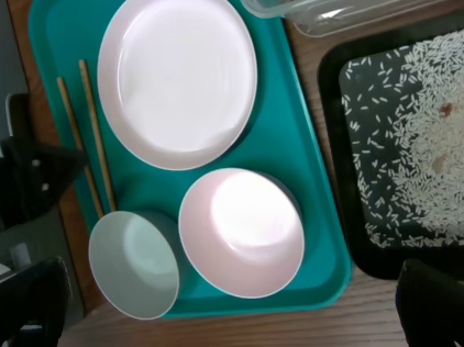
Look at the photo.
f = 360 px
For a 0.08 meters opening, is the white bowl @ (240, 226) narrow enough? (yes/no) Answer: No
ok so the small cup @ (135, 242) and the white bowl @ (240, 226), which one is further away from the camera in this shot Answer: The small cup
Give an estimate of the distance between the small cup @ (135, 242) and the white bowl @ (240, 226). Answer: 0.144 meters
